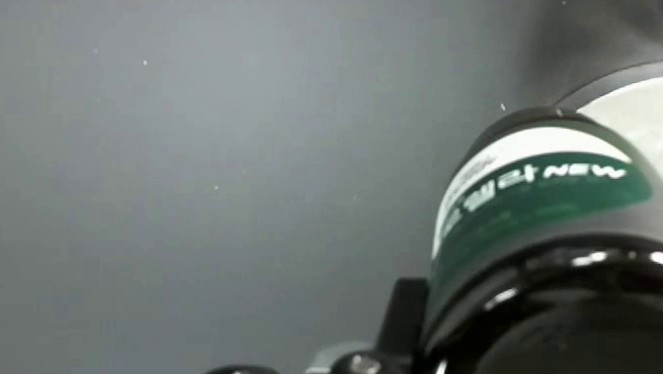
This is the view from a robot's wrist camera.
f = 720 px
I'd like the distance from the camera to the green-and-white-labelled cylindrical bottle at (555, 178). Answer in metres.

Roughly 0.146 m

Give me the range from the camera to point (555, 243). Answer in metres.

Roughly 0.121 m

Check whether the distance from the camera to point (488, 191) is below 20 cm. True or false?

True

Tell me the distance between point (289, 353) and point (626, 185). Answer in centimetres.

Roughly 26.8 cm

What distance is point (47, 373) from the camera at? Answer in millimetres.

Roughly 412 mm

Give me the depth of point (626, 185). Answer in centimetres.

Roughly 14.2 cm

